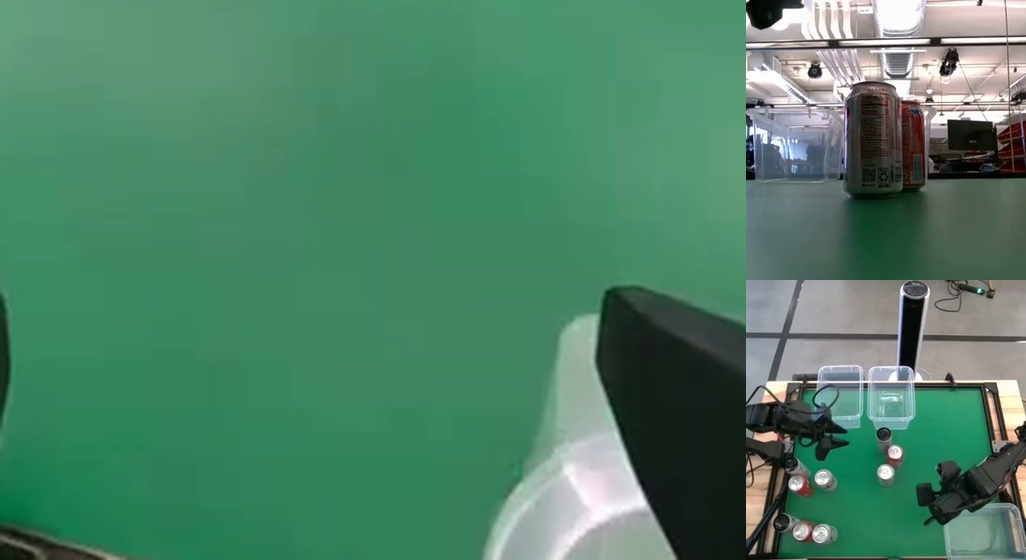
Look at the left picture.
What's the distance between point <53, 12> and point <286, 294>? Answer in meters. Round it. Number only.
0.13
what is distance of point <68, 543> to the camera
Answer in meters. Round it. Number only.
0.37
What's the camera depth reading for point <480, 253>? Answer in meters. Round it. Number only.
0.33
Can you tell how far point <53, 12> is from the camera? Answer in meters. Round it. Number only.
0.31
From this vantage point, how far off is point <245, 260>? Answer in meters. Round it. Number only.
0.33
